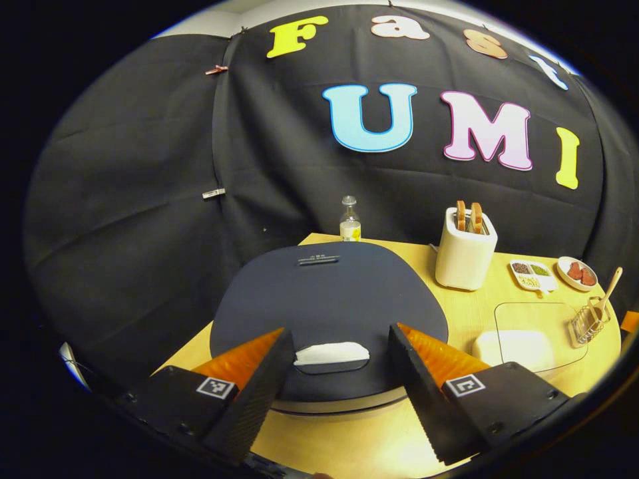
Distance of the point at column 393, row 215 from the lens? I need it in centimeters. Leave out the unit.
74.2

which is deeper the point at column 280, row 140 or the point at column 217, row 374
point at column 280, row 140

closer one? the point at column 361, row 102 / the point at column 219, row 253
point at column 361, row 102

